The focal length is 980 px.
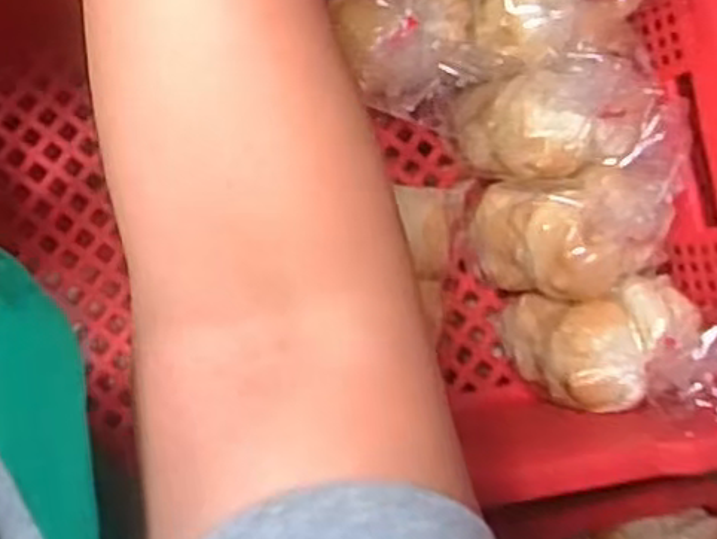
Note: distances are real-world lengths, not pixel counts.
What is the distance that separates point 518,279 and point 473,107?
12.8 cm

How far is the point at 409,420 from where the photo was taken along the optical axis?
266 millimetres

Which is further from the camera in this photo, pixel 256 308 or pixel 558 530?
pixel 558 530

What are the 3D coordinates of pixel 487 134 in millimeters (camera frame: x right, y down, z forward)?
(90, -97, 707)

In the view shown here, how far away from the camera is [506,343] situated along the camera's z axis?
761 mm

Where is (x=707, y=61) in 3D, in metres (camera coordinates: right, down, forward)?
(0.215, -0.131, 0.632)

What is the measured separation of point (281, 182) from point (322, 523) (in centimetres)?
8.5

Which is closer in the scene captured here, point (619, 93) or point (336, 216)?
point (336, 216)

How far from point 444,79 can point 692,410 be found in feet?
0.79

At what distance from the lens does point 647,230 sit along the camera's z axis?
2.108 ft

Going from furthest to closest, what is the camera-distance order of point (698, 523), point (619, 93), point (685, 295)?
point (698, 523), point (685, 295), point (619, 93)

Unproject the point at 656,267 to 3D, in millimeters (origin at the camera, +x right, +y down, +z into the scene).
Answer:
(197, -4, 689)

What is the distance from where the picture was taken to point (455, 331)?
0.77 meters

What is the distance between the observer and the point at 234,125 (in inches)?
9.96

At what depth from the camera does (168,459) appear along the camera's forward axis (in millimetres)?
268

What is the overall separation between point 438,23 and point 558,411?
269 millimetres

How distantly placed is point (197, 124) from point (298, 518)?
0.10 m

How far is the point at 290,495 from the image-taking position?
243 millimetres

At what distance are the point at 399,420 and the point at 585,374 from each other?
0.43 metres

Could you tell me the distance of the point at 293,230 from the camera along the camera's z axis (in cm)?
26.1

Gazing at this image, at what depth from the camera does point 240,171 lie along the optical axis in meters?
0.26

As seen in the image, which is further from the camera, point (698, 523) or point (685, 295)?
point (698, 523)

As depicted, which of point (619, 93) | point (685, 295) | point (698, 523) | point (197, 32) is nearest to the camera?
point (197, 32)
